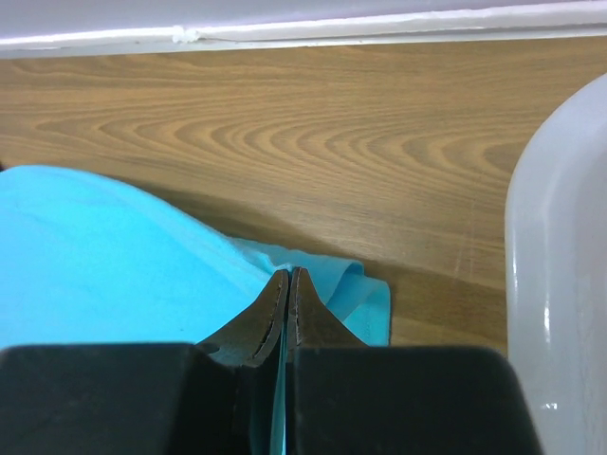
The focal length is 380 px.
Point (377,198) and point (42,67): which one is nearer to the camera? Point (377,198)
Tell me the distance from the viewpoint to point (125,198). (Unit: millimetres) 284 mm
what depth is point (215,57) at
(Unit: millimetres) 274 mm
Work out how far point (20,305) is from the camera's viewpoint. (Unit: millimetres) 344 mm
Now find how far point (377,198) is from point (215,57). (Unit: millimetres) 165 mm
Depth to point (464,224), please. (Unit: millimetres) 191 mm
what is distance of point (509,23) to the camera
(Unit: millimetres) 191 mm
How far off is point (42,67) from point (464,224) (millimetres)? 423 mm
